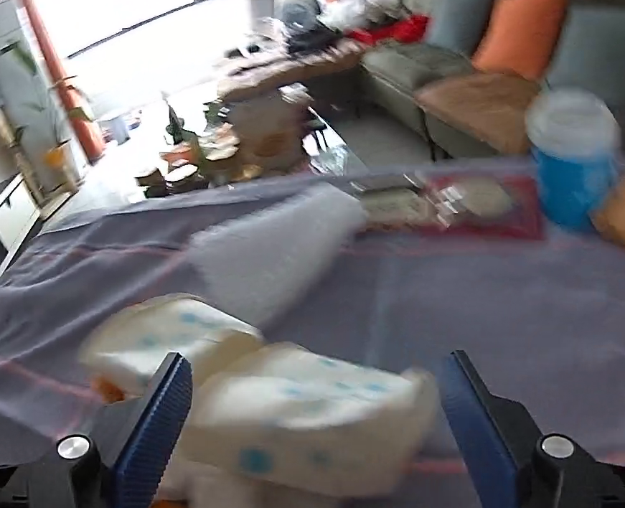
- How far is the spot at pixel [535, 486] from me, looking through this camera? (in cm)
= 6.4
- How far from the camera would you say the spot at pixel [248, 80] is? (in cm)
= 227.8
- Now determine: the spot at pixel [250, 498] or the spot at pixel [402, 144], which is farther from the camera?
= spot at pixel [402, 144]
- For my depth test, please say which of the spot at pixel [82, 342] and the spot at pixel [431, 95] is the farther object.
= spot at pixel [431, 95]
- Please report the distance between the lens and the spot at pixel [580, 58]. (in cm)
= 113.6
